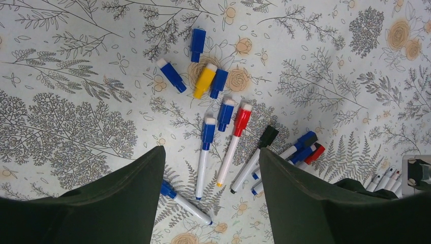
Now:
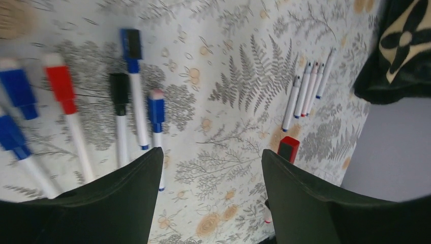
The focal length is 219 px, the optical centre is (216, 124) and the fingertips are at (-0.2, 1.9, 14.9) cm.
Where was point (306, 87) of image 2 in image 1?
[383, 187]
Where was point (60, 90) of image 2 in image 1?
[242, 123]
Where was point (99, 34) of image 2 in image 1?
[270, 101]
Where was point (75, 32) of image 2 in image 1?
[260, 97]
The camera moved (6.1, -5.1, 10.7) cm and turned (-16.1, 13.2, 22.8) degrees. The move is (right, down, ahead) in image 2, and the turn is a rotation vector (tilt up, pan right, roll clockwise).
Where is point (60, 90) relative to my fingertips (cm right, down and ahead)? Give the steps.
In image 1: (242, 123)
Lens distortion: small
Without the rotation = (242, 123) rotated by (16.1, -13.2, -22.8) degrees = (177, 61)
Disparity in x = 177 - 60 = 117 px
Pixels from centre = 177 - 216 = -39 px
Depth = (focal length · move right - pixels from centre · move ahead) / disparity = (219 · 6.1 - (-39) · 10.7) / 117 = (1335.9 - (-417.3)) / 117 = 1753.2 / 117 = 15.0 cm
Right of the camera ≈ -10.9 cm
Down from the camera ≈ -2.3 cm
From the fingertips = (right, down, depth) - fingertips = (-10.9, -2.3, 15.0) - (-0.2, 1.9, 14.9) = (-10.7, -4.2, 0.1) cm
Between the fingers? no
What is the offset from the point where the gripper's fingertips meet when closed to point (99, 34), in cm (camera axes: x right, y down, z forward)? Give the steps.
In image 1: (270, 101)
Lens distortion: small
Without the rotation = (270, 101) rotated by (16.1, -13.2, -22.8) degrees = (195, 27)
Disparity in x = 195 - 99 = 96 px
Pixels from centre = 195 - 216 = -21 px
Depth = (focal length · move right - pixels from centre · move ahead) / disparity = (219 · 6.1 - (-21) · 10.7) / 96 = (1335.9 - (-224.7)) / 96 = 1560.6 / 96 = 16.3 cm
Right of the camera = (x - centre x) · depth / focal length = (99 - 216) · 16.3 / 219 = -8.7 cm
Down from the camera = (y - centre y) · depth / focal length = (34 - 124) · 16.3 / 219 = -6.7 cm
From the fingertips = (right, down, depth) - fingertips = (-8.7, -6.7, 16.3) - (-0.2, 1.9, 14.9) = (-8.5, -8.6, 1.4) cm
Between the fingers? no
